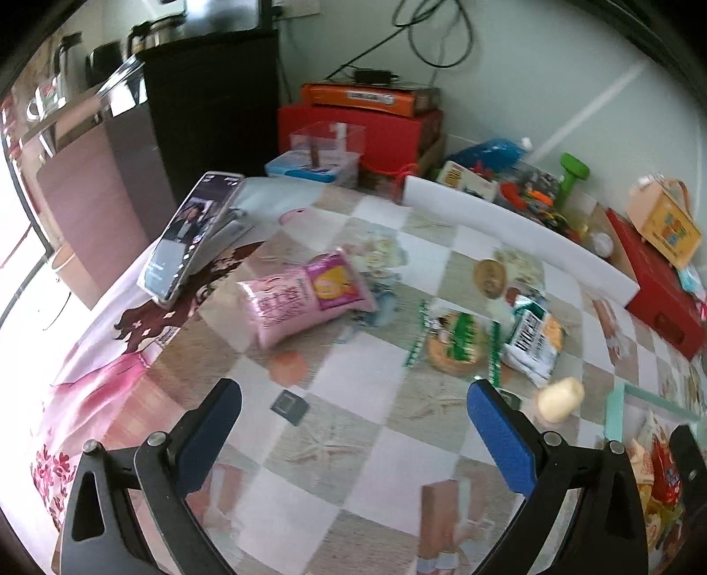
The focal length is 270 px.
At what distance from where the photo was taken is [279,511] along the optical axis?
5.40 inches

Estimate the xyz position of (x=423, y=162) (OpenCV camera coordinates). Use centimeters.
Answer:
(11.4, -22.9, 38.5)

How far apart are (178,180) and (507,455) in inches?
20.78

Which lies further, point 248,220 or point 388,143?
point 388,143

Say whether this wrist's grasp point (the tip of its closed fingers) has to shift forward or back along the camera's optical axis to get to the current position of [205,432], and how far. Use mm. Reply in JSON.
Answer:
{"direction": "back", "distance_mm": 56}

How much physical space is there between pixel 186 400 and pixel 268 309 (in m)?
0.097

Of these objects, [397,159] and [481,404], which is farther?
[397,159]

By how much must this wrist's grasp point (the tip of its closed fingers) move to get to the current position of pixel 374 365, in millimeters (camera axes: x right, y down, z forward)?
(18, 13, 77)

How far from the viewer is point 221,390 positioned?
0.093 meters

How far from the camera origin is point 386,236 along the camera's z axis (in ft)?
0.955

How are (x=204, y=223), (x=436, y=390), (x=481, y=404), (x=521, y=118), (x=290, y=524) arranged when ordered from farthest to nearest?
(x=521, y=118), (x=204, y=223), (x=436, y=390), (x=290, y=524), (x=481, y=404)

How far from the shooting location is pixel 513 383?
0.646 feet

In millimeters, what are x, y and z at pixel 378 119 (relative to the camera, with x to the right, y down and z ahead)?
(45, -321, 393)

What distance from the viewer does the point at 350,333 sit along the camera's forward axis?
22.4 cm

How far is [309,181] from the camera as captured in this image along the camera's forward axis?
1.294ft

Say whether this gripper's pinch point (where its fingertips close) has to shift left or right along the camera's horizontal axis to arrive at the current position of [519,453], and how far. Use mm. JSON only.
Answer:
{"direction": "right", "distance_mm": 52}

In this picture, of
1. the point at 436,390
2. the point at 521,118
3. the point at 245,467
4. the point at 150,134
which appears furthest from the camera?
the point at 521,118

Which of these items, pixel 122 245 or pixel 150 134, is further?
pixel 122 245

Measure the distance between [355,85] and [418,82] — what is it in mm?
181

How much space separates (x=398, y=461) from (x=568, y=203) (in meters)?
0.633

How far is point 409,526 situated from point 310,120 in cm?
60.5

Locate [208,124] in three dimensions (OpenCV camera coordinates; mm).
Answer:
(-249, -312, 347)

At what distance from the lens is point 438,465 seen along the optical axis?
0.521 feet

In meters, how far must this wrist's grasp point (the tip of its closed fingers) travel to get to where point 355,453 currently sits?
0.075

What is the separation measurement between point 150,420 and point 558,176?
0.775 metres

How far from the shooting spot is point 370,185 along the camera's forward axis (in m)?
0.484

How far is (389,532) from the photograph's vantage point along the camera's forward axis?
0.130 meters
